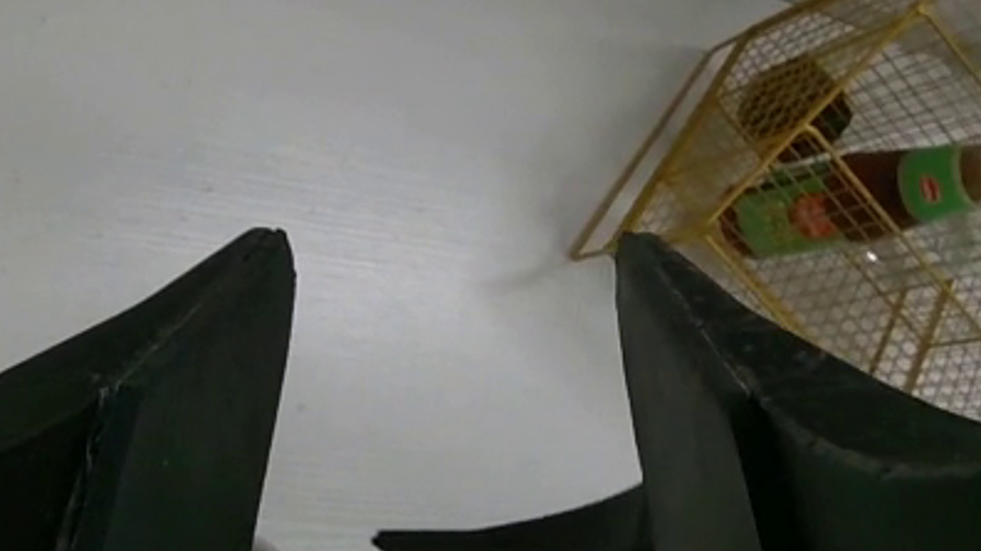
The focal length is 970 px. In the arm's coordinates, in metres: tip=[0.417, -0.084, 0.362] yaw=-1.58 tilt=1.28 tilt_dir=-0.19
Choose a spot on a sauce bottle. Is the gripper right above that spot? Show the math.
Sauce bottle: pixel (880, 196)
Going straight down, the gripper lands at: (81, 409)
Gap right in the image ≈ 0.367 m
Gap up in the image ≈ 0.113 m
Image right, in the arm's axes = (cos(yaw), sin(yaw)) = (cos(-1.58), sin(-1.58)) = (-0.009, -1.000)
Image up, in the arm's axes = (-sin(yaw), cos(yaw)) = (1.000, -0.009)
Move = gap right * image right + gap up * image up = 0.367 * (-0.009, -1.000) + 0.113 * (1.000, -0.009) = (0.110, -0.368) m
Goal = tip + move = (0.417, -0.084) + (0.110, -0.368) = (0.527, -0.452) m
Length of the move = sqrt(0.110^2 + (-0.368)^2) = 0.384 m
Lined up (within 0.02 m)? 0.384 >= 0.02, so no
